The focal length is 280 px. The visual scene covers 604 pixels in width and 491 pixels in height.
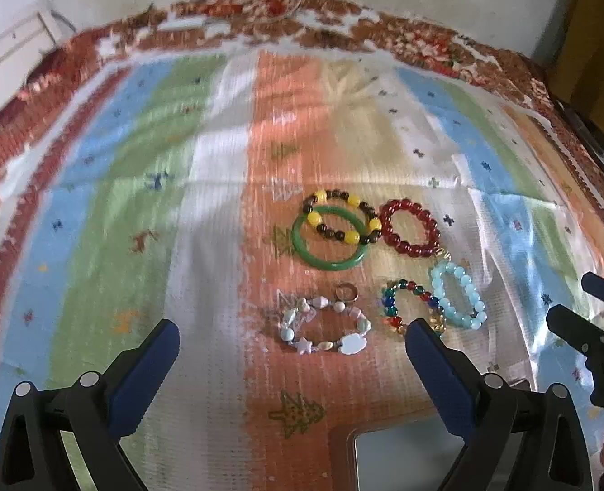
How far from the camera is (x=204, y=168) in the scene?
0.970 ft

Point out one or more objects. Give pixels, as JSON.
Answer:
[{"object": "small ring", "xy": [345, 293]}]

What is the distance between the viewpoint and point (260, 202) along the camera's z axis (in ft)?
0.922

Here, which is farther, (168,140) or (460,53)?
(460,53)

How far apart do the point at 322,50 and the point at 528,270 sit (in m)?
0.598

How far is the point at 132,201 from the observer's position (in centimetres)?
26.1

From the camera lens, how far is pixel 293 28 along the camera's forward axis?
0.582 meters

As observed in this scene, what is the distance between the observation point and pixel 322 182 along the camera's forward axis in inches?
12.06

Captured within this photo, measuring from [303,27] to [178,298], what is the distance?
2.446 ft

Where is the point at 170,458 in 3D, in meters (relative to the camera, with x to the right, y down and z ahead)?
(-0.095, 0.157, 0.143)

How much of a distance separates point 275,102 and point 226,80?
0.367 feet

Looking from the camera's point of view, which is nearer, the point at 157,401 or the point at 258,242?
the point at 157,401

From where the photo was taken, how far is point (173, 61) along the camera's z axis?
0.457 m

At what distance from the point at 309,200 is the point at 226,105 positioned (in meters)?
0.227

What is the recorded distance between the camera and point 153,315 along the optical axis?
0.202 meters

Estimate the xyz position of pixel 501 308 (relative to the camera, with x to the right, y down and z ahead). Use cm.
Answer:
(21.7, 6.8, 24.0)

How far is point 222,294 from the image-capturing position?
0.727 ft

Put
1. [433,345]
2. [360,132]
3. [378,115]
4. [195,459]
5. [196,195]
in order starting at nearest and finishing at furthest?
1. [433,345]
2. [195,459]
3. [196,195]
4. [360,132]
5. [378,115]
